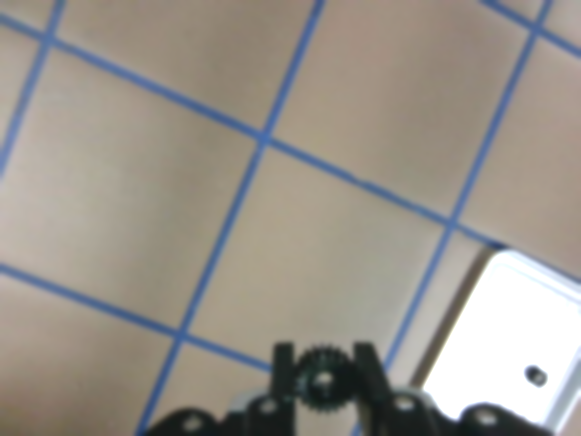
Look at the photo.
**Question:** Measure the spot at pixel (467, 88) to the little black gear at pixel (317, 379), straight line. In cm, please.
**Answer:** 42.9cm

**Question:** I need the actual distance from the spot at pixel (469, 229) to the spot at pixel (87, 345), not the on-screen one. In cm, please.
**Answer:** 45.8cm

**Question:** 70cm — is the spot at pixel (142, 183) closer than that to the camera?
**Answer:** Yes

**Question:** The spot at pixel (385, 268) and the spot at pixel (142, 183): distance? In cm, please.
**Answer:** 28.9cm

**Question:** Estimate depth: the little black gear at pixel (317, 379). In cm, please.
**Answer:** 14.7cm

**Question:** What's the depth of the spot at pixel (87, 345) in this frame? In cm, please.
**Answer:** 46.8cm

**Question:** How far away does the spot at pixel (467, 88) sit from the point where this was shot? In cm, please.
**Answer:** 47.6cm

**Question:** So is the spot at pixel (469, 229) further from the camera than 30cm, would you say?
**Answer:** Yes

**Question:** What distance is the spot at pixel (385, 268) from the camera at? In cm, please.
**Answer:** 49.2cm

